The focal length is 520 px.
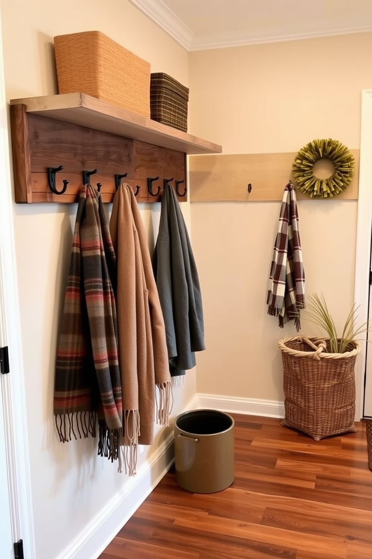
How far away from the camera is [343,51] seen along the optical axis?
286cm

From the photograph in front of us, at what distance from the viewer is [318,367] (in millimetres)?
2846

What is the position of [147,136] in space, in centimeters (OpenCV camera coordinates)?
(-16, -59, 212)

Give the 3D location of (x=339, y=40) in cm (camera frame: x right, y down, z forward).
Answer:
(85, -132, 286)

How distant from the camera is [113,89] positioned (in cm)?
173

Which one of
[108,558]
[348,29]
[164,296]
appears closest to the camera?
[108,558]

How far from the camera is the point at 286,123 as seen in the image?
3.00 meters

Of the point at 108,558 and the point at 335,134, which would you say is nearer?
the point at 108,558

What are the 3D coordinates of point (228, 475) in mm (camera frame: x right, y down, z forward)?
(205, 943, 2490)

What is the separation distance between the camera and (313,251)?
3070mm

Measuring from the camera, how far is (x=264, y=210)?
10.2 ft

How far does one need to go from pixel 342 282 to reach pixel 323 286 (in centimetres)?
11

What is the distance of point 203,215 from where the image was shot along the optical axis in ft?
10.6

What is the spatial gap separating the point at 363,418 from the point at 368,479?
684mm

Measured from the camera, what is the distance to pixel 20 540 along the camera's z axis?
161cm

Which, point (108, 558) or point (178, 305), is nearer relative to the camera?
point (108, 558)

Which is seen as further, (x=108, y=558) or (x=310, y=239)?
(x=310, y=239)

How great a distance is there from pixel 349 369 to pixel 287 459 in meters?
0.60

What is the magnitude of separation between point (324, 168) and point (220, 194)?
627 mm

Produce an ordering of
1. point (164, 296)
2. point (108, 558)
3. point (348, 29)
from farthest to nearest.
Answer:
point (348, 29) > point (164, 296) > point (108, 558)

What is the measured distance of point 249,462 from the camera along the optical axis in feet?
8.94

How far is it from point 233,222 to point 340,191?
0.66 meters

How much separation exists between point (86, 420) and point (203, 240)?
63.1 inches
